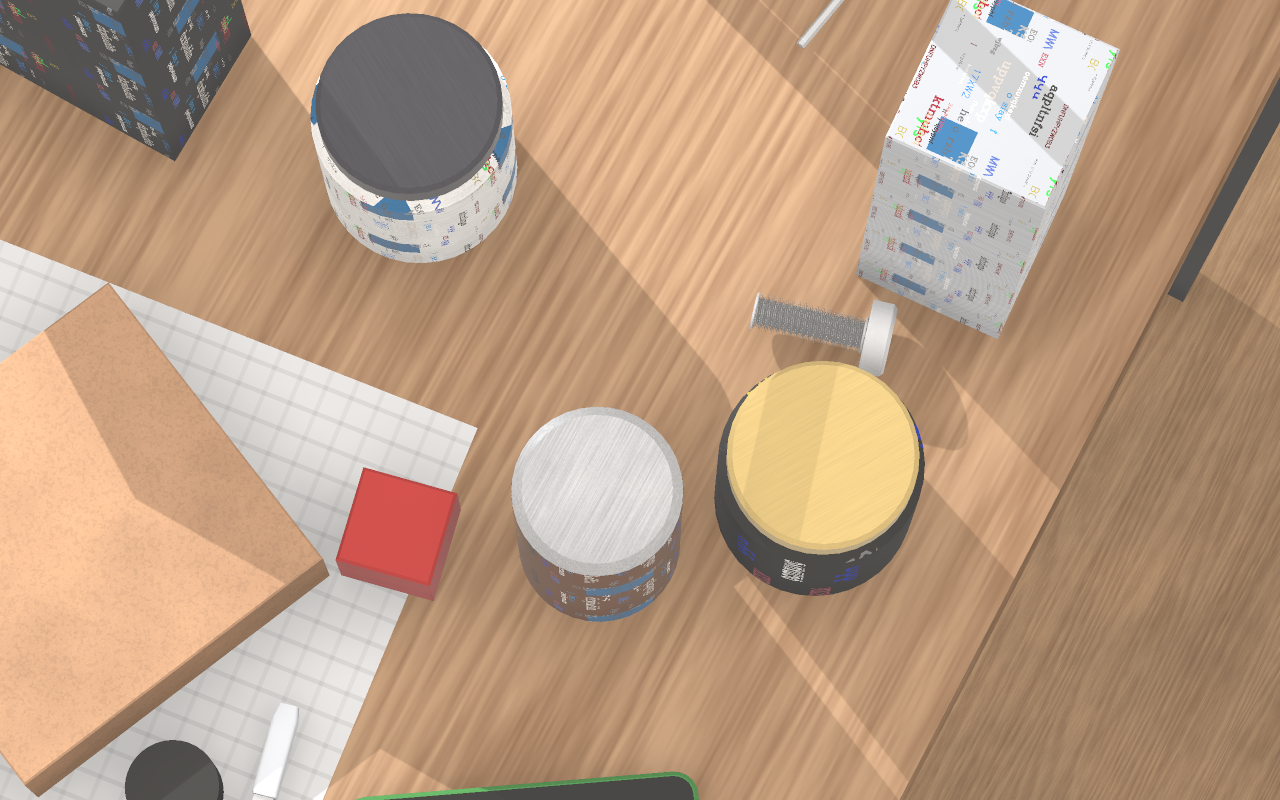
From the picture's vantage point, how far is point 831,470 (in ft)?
5.692

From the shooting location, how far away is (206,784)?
5.866 ft

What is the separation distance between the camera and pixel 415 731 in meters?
1.814

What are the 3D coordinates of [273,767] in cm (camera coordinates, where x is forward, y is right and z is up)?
(180.0, -14.8, -14.8)

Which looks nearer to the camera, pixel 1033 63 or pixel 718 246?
pixel 1033 63

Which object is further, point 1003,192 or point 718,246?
point 718,246

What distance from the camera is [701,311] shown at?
185.0 cm

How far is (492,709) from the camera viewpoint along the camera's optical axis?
181.6 cm

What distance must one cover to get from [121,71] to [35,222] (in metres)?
0.132

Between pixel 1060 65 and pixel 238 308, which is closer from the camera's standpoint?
pixel 1060 65

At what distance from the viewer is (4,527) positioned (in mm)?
1786

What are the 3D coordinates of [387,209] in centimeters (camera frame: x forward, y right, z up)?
(176.5, -10.0, 7.5)

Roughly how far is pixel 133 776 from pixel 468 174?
277 millimetres

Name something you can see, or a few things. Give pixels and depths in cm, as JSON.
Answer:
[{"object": "jar", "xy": [415, 138], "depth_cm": 175.0}, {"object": "block", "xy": [398, 534], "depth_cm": 179.0}]

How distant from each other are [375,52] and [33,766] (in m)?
0.313

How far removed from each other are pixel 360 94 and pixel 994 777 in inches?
32.37

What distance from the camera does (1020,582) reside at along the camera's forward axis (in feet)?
8.092

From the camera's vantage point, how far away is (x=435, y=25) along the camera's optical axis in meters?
1.759
